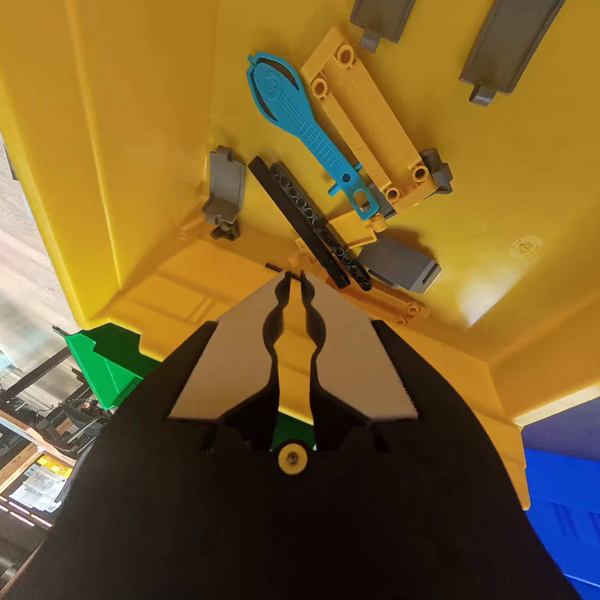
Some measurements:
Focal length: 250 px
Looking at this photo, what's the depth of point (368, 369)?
3.0 in
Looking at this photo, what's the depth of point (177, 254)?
7.3 in
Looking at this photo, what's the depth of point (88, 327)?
5.4 in
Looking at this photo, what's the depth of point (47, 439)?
88.9 in
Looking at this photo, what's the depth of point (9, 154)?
3.3 in
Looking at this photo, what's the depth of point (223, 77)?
5.4 in
